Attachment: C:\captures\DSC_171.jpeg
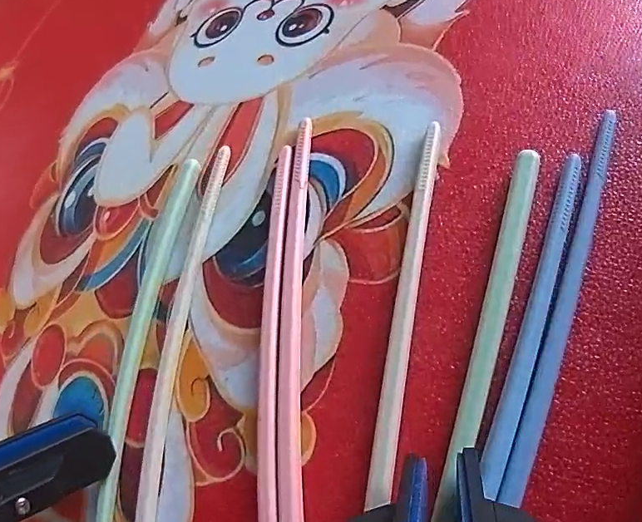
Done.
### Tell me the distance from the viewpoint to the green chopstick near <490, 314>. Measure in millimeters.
134 mm

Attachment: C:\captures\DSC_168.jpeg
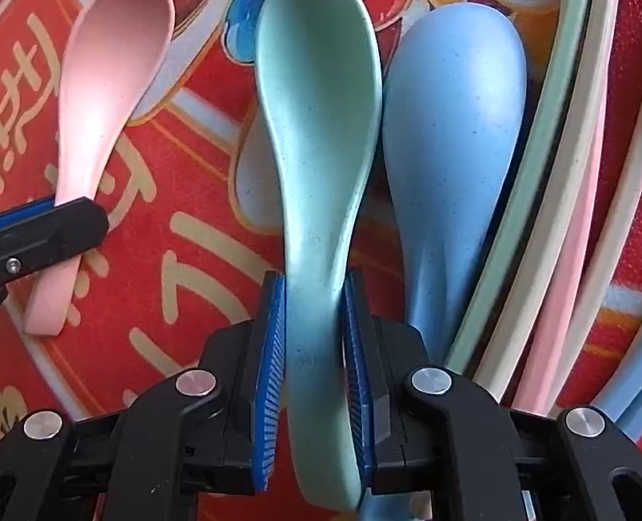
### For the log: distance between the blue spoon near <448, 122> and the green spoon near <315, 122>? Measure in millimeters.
36 mm

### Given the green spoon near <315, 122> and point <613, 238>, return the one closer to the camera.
point <613, 238>

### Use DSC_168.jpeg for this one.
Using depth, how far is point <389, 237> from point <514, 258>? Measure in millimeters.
37 mm

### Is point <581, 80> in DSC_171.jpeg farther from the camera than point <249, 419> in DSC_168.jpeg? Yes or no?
yes

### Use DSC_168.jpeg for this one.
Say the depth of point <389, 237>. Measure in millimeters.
130 mm

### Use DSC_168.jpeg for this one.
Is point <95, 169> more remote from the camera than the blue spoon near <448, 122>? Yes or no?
yes

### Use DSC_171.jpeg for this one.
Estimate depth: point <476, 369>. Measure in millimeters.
130 mm

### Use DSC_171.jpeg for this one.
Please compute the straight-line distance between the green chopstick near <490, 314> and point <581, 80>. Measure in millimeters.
96 mm

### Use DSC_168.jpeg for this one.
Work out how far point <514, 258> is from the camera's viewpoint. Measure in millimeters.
103 mm

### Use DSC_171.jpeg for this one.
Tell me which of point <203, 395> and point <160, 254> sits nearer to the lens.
point <203, 395>

